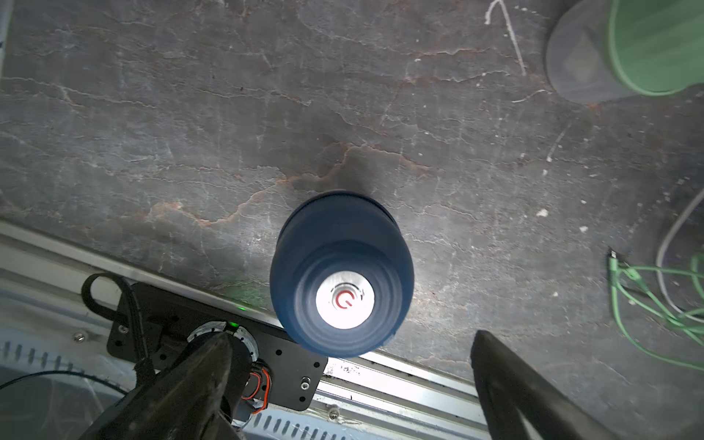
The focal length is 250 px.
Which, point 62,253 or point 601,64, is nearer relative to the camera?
point 601,64

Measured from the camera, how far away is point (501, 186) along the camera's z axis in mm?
244

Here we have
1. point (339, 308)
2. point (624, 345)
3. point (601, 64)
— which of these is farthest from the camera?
point (624, 345)

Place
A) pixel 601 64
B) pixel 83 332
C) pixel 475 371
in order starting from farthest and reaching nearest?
pixel 83 332
pixel 601 64
pixel 475 371

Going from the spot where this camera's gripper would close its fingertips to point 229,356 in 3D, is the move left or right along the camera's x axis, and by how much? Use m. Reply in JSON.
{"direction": "left", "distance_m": 0.049}

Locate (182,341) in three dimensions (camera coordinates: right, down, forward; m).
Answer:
(-0.154, 0.112, 0.225)

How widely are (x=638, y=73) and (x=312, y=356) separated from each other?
0.337 metres

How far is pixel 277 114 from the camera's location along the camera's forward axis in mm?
216

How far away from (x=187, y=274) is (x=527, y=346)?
36.9 cm

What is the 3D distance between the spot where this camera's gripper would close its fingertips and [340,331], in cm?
3.2

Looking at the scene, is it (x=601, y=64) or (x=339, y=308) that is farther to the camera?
(x=601, y=64)

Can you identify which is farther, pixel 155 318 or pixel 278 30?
pixel 155 318

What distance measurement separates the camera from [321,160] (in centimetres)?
22.5

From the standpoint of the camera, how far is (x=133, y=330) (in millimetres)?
212

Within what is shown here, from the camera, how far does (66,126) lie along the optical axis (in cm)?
20.5

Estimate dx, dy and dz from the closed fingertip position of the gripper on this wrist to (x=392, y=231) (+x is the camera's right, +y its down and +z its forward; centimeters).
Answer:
(2.3, -3.9, 4.1)

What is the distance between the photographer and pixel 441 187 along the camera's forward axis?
0.783 ft

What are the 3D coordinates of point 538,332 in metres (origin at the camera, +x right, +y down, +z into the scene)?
(0.211, 0.129, 0.277)

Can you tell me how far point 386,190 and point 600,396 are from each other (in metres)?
0.361

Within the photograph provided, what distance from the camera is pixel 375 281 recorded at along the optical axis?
0.124 metres

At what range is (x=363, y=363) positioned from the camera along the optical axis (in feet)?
0.871

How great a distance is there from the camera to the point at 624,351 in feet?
0.957

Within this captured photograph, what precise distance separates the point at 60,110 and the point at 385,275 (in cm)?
29.0

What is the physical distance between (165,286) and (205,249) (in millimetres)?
51

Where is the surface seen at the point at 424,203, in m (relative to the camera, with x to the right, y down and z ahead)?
(0.071, -0.006, 0.240)

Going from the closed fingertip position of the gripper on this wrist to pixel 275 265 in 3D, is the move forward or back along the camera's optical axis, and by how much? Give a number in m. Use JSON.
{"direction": "forward", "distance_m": 0.037}

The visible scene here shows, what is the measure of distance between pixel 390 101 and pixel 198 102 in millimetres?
166
